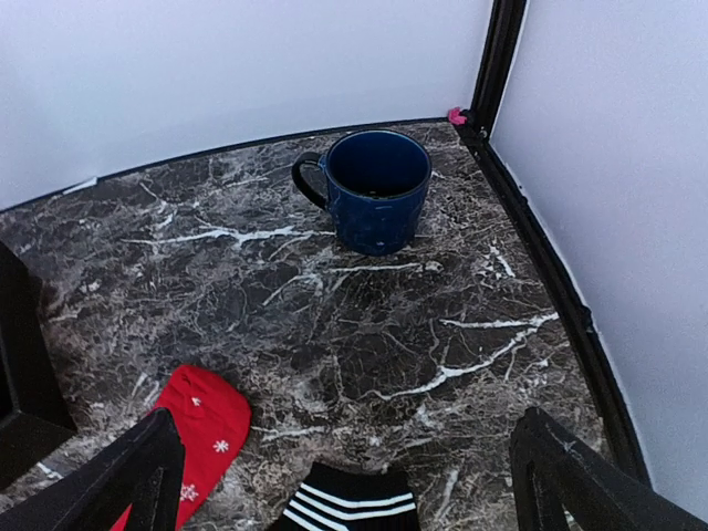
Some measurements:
Measured against the black divided box at <35, 420>, does the red sock at <210, 412> sit left or right in the frame?
(1) right
(2) left
-> (1)
Up or down: which image direction moves the gripper toward the black divided box at <35, 420>?
(1) up
(2) down
-> (2)
